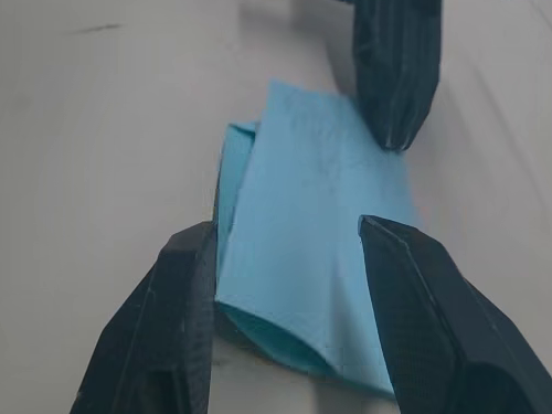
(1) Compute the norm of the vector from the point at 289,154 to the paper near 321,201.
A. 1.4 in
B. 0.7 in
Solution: B. 0.7 in
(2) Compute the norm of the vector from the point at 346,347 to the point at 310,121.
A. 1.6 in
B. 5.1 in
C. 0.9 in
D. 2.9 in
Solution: D. 2.9 in
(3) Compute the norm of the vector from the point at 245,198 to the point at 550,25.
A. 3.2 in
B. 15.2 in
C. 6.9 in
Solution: B. 15.2 in
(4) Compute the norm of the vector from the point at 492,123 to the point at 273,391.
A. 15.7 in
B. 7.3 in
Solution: B. 7.3 in
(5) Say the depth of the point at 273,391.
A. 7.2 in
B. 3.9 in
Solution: B. 3.9 in
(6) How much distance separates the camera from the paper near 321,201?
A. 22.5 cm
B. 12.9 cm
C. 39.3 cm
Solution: B. 12.9 cm
